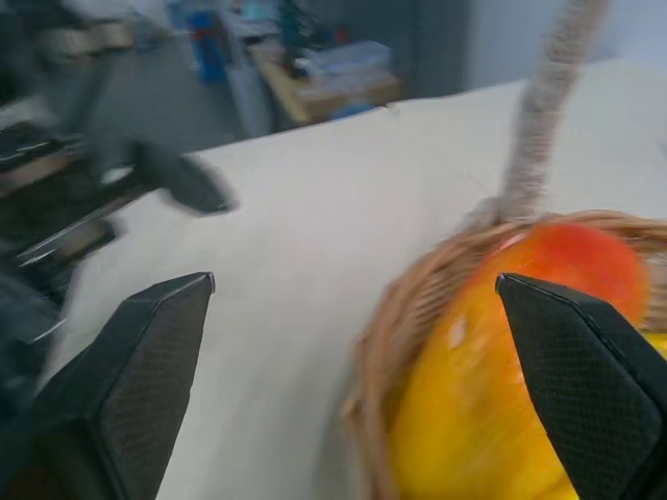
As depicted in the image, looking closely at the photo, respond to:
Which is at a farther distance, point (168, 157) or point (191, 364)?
point (168, 157)

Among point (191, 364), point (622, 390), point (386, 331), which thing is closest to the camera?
point (622, 390)

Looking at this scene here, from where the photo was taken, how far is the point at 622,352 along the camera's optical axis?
0.211ft

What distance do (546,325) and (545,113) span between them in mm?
111

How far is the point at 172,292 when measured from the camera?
0.264 ft

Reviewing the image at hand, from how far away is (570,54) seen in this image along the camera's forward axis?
5.62 inches

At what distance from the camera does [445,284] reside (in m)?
0.192

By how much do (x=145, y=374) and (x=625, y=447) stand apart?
7.5 cm

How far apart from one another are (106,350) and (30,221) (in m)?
0.132

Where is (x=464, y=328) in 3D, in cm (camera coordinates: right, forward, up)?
(5.2, 15.8, -3.1)

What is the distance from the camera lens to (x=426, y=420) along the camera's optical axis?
0.497 feet

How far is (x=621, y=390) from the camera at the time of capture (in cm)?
6.2

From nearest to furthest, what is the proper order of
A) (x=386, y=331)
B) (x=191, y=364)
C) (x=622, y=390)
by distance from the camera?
(x=622, y=390), (x=191, y=364), (x=386, y=331)

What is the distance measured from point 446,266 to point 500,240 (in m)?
0.034

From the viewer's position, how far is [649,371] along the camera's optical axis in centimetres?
6.1

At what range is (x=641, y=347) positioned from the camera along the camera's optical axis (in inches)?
2.57

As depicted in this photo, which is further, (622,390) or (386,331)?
(386,331)

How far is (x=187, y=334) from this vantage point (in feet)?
0.282

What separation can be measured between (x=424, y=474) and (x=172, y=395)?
0.348 ft

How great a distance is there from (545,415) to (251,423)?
7.73 inches

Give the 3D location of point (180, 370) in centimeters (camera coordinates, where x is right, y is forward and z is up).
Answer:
(-3.0, 8.2, -2.4)

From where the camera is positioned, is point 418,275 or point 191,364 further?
point 418,275

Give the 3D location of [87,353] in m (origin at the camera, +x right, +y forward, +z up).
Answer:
(-0.038, 0.064, -0.016)
